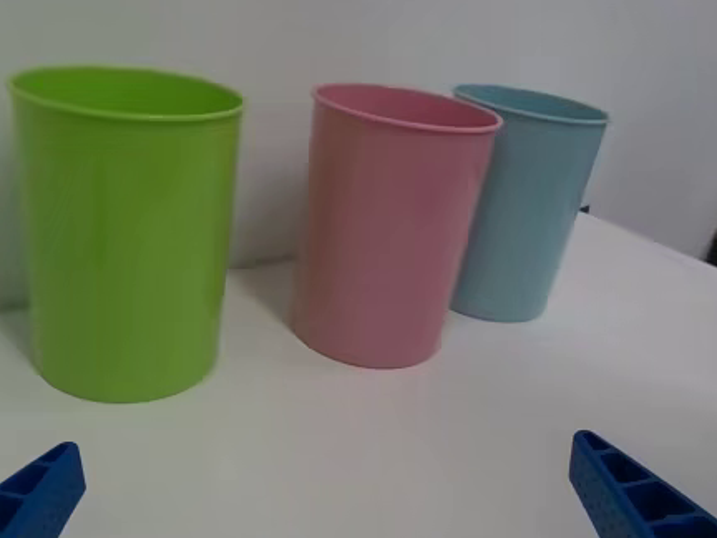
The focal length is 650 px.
> When the pink bin @ (392, 200) is moved to the light blue bin @ (538, 175), does it go right or left in the photo?
Right.
> Looking at the gripper camera image, is the pink bin @ (392, 200) narrower than 0.058m?
No.
